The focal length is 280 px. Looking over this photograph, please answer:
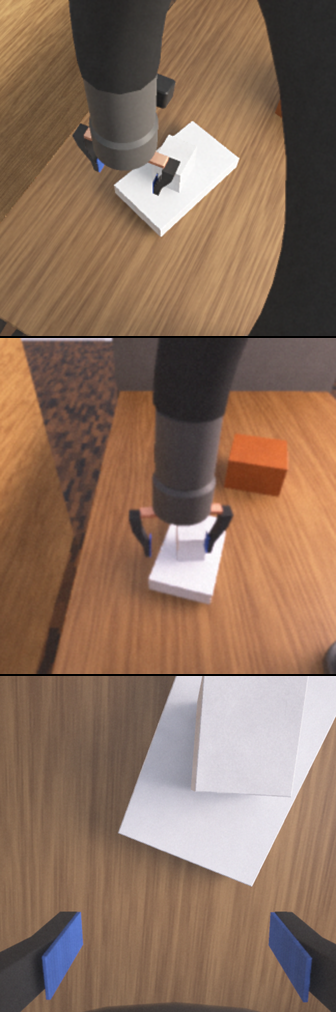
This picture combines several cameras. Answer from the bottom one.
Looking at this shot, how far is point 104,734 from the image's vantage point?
0.209m

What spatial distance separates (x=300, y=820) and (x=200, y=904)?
3.98 inches

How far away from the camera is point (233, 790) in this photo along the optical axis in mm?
134

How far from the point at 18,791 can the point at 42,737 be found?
0.152ft

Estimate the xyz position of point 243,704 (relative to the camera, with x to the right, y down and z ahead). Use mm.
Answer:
(34, -62, 126)

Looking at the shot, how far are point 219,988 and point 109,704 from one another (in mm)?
247

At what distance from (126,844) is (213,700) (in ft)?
0.426

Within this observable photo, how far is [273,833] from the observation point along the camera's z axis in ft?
0.626

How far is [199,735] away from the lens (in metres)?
0.129

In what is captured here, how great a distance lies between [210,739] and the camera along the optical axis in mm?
129

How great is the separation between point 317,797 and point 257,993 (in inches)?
6.76

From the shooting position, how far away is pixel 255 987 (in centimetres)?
24.7

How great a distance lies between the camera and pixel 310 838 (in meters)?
0.218

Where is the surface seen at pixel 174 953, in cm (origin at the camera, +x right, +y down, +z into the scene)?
(0.6, 9.4, 24.3)

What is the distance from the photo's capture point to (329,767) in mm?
207

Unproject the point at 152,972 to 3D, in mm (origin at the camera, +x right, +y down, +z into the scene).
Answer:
(-13, 112, 248)

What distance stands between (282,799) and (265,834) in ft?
0.083

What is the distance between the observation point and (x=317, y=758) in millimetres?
206
